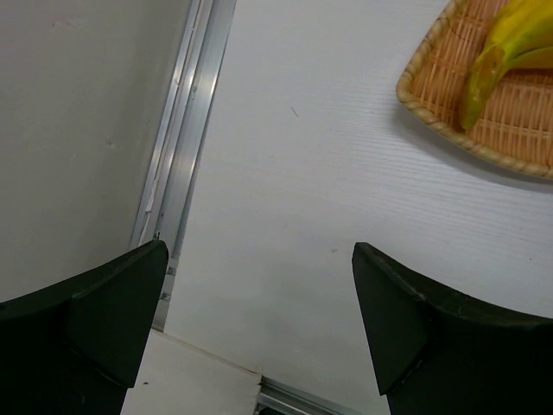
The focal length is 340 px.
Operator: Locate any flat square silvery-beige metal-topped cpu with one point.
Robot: I'd need a view that shows the flat square silvery-beige metal-topped cpu, and this one doesn't.
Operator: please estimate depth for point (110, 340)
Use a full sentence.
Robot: Along the camera's viewing axis, point (110, 340) is 10.0cm out.
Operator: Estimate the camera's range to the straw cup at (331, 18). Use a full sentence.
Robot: The camera can't see the straw cup from here.
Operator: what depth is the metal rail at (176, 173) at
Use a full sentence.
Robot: Measured from the camera, the metal rail at (176, 173) is 38.4cm away.
